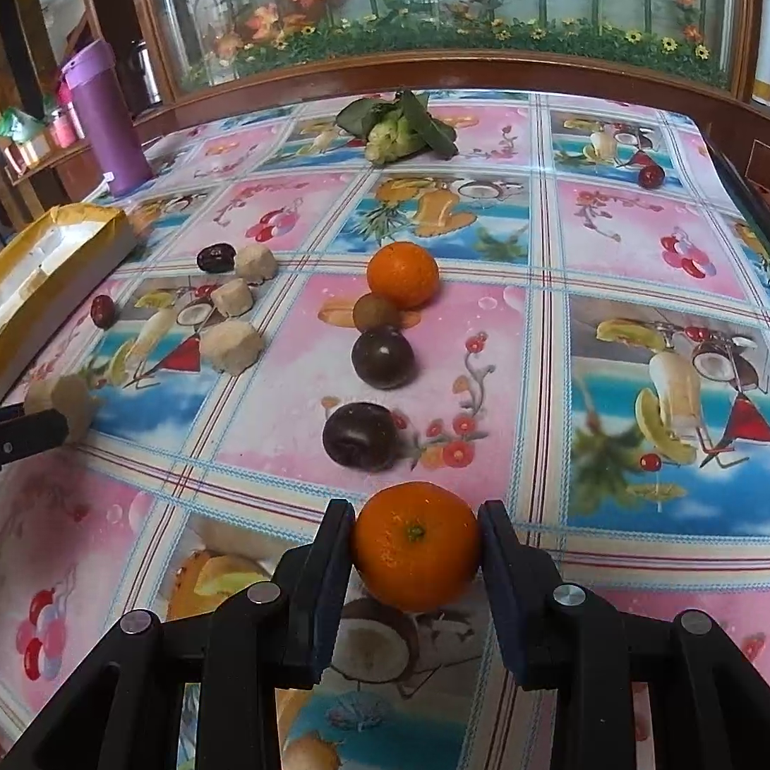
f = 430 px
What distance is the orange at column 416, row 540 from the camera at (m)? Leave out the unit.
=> 0.100
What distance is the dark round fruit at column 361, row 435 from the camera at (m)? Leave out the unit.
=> 0.152
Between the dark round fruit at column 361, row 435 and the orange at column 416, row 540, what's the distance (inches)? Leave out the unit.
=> 2.3
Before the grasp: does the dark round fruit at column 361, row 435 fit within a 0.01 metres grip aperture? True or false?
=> false
